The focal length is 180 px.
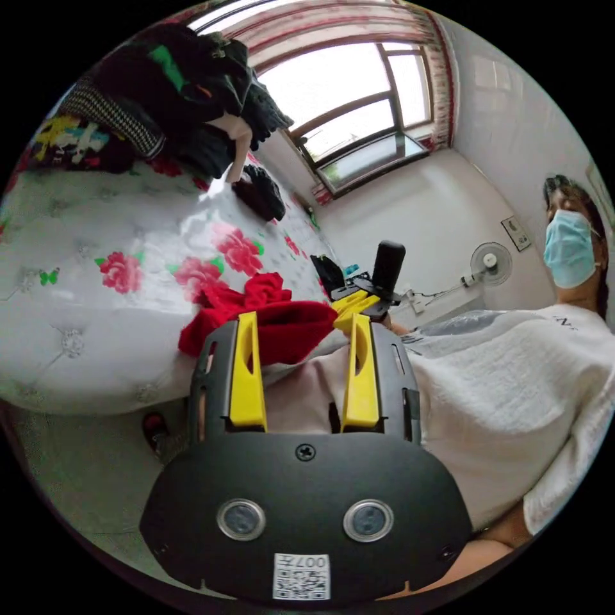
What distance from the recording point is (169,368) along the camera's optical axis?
26.8 centimetres

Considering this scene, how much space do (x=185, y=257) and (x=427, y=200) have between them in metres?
3.256

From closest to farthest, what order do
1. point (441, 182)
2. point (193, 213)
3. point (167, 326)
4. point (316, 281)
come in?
1. point (167, 326)
2. point (193, 213)
3. point (316, 281)
4. point (441, 182)

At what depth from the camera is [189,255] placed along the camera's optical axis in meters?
0.416

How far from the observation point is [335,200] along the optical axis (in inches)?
109.80

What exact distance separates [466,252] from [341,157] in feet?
8.224

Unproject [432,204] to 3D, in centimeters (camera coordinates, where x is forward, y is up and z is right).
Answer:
(214.2, 170.9, 190.8)

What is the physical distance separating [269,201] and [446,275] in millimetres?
2486

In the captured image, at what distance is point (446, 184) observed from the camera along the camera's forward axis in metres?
2.001

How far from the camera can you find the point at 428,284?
2218mm

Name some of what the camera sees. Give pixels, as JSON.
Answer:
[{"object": "red long sleeve", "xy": [266, 320]}, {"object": "flowered bed", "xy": [96, 307]}]

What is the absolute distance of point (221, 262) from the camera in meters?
0.518

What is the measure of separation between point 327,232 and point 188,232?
2.783 m

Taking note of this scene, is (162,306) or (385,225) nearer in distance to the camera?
(162,306)

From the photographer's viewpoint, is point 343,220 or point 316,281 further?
point 343,220

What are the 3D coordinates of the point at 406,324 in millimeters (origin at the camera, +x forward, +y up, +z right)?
(2319, -157, 1343)

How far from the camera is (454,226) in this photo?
201.9 centimetres

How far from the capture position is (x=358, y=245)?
266.4 centimetres
